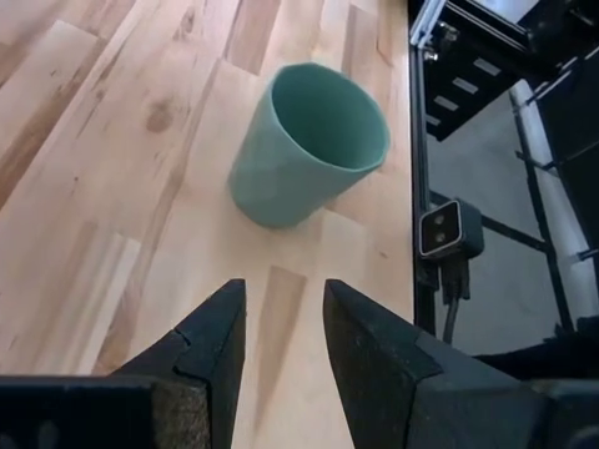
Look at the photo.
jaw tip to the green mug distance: 8.9 in
